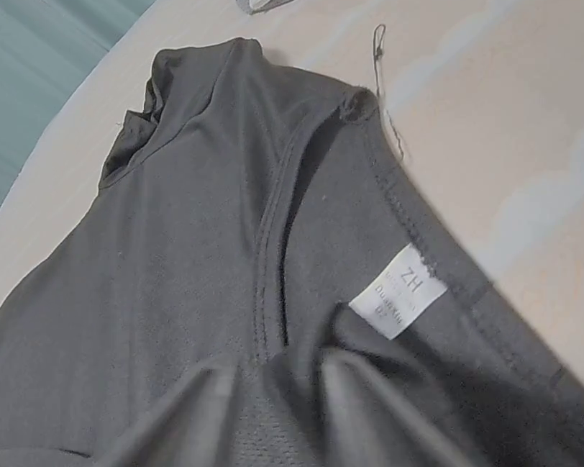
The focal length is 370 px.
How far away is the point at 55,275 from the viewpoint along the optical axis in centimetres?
30.9

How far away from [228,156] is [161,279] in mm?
74

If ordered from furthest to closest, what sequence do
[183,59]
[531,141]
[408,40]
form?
[183,59] > [408,40] > [531,141]

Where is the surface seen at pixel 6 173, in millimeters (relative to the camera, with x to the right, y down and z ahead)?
(-1655, -284, 1790)

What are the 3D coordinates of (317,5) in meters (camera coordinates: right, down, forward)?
(0.020, -0.155, 0.226)

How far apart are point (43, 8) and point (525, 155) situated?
1728 millimetres

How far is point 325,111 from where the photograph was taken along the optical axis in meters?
0.152

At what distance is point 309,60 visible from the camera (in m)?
0.199

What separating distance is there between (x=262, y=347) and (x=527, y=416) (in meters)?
0.080

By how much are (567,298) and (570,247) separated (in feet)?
0.043

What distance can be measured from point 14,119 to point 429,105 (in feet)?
6.771

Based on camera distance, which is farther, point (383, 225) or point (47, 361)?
point (47, 361)

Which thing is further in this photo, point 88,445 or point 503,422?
point 88,445

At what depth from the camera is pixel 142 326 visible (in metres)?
0.177

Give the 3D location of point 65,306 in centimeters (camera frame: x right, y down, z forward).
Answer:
(-17.4, 6.2, 26.3)

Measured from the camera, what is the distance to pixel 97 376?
19.2cm

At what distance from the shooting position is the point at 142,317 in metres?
0.179

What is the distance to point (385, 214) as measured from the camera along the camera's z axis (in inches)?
4.87

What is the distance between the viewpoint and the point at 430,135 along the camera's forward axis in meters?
0.126

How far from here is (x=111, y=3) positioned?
122.2 cm

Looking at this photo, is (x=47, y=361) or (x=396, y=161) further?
(x=47, y=361)

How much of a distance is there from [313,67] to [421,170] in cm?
10.4

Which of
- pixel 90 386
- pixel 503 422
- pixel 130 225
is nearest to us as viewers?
pixel 503 422
